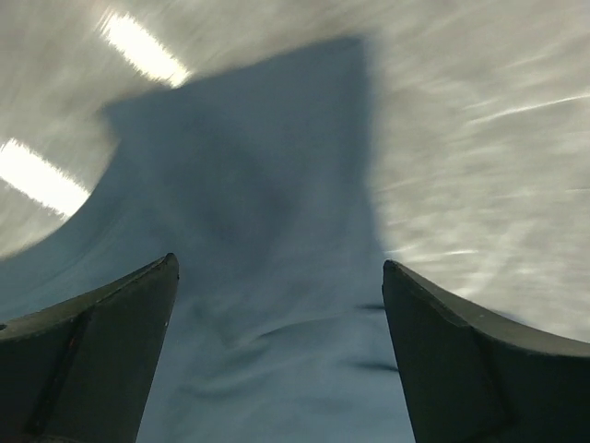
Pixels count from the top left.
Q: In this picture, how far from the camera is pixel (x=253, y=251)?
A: 29.9 cm.
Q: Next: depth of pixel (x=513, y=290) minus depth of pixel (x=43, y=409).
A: 37.1 cm.
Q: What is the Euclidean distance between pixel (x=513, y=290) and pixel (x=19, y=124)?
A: 51.3 cm.
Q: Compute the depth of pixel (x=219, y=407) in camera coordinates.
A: 33.4 cm.
